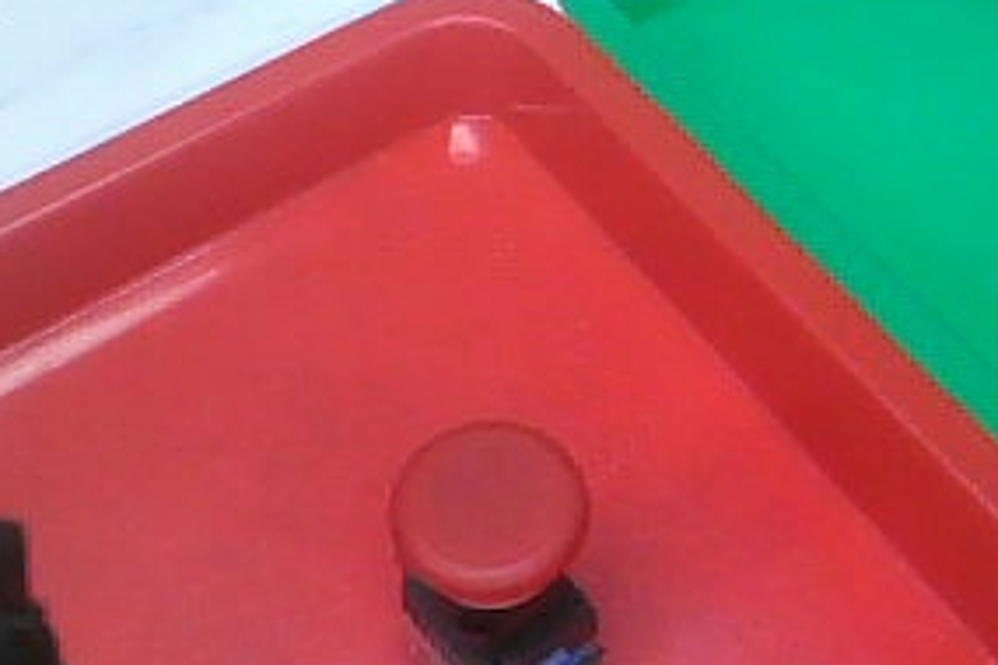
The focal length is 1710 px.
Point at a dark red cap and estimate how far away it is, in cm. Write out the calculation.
Pixel: (491, 505)
Edge pixels: (393, 516), (586, 516)
Size in pixels = 586 − 393 = 193 px
Actual size ≈ 3.6 cm
Depth = focal length × actual size ÷ size in pixels = 1710 × 3.6 ÷ 193 = 31.9 cm
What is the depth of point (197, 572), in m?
0.400
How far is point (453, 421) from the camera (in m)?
0.424
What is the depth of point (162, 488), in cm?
41.4
